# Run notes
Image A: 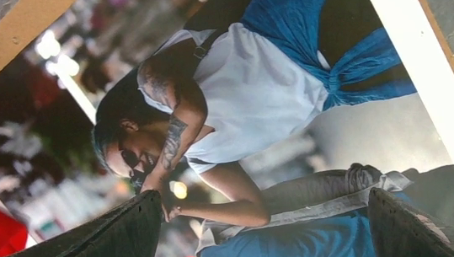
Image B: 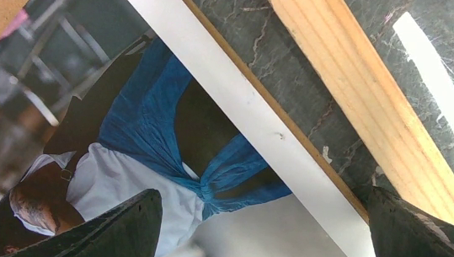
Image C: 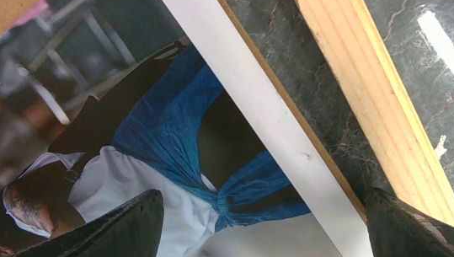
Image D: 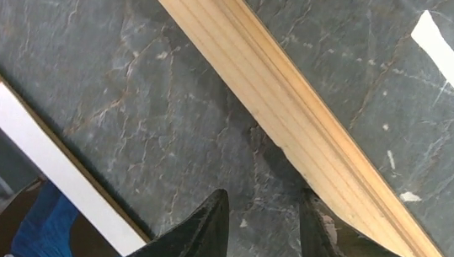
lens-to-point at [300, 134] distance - 0.13 m
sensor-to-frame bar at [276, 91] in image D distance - 0.13 m
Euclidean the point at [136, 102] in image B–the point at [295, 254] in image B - 0.09 m
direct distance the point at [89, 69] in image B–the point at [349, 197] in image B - 0.12 m
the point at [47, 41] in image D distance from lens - 0.16 m
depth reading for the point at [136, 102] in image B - 0.15 m
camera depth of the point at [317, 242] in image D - 0.09 m
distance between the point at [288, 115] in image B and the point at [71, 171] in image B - 0.10 m
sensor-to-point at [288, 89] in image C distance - 0.14 m
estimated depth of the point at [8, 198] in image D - 0.19 m
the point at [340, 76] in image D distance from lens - 0.13 m
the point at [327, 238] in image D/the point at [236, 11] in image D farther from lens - The point at [236, 11] in image D
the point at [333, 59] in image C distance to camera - 0.13 m
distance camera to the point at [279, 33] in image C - 0.13 m
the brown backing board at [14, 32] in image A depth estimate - 0.22 m
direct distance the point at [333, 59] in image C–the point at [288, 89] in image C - 0.02 m
